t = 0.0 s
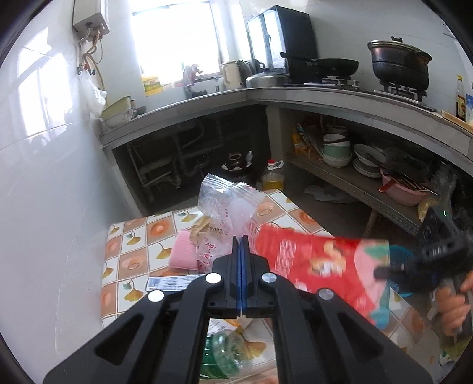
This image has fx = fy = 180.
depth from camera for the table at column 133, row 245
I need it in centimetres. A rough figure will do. ~44 centimetres
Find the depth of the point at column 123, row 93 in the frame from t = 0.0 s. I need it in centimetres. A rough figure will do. ~104 centimetres
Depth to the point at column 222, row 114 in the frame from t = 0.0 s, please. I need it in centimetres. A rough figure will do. ~119 centimetres
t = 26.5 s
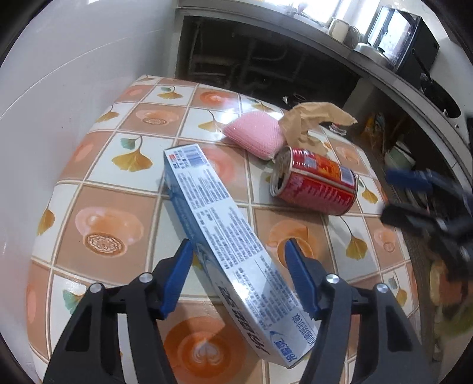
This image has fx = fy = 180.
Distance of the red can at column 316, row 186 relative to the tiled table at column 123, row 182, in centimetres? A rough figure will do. ~20 centimetres
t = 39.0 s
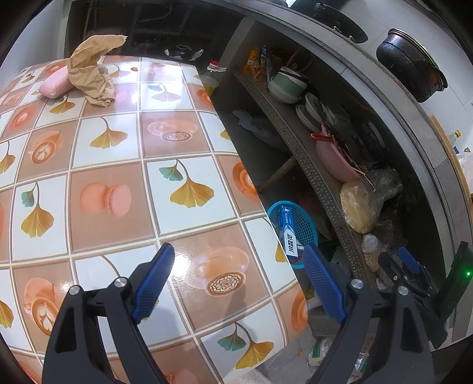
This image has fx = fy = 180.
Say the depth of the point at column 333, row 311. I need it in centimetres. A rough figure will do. ~6 centimetres
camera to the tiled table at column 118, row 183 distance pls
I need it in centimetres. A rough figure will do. ~17 centimetres
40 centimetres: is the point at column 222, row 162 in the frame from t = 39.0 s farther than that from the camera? no
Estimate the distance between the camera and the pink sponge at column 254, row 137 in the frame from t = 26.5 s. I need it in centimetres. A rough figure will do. ~23 centimetres
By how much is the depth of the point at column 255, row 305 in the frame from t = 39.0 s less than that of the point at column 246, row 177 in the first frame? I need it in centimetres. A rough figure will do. 105 centimetres
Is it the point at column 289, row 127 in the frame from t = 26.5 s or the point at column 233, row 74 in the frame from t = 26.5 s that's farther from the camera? the point at column 233, row 74 in the frame from t = 26.5 s
